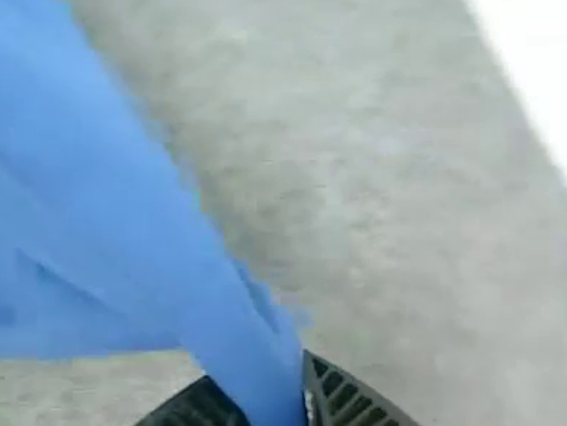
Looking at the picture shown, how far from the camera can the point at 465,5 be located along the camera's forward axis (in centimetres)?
44.2

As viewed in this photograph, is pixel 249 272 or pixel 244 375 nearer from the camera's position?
pixel 244 375

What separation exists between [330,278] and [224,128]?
4.02 inches

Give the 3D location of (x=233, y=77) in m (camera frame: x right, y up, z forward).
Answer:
(-0.027, 0.073, 0.366)

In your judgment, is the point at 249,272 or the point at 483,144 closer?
the point at 249,272

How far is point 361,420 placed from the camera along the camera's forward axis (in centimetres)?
10.8

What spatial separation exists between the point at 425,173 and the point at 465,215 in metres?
0.04

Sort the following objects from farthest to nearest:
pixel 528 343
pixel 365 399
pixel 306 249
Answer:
pixel 528 343 → pixel 306 249 → pixel 365 399

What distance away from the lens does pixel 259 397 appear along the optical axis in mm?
117

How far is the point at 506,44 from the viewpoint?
1.439 ft

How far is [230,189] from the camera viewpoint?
0.36 metres

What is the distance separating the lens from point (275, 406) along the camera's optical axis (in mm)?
119

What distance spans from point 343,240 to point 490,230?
0.11 m

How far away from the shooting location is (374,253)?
0.39m

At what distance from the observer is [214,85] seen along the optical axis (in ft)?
1.18

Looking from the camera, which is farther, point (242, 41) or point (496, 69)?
point (496, 69)

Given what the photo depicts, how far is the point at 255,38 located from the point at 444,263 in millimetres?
177

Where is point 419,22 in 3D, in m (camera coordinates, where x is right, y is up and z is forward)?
(0.087, 0.121, 0.424)

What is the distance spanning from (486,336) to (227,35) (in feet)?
0.80

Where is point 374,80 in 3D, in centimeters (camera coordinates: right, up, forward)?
(5.6, 8.1, 40.4)

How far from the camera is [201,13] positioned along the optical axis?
363 mm

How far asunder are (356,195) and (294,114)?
0.196 ft

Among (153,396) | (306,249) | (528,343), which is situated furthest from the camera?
(528,343)
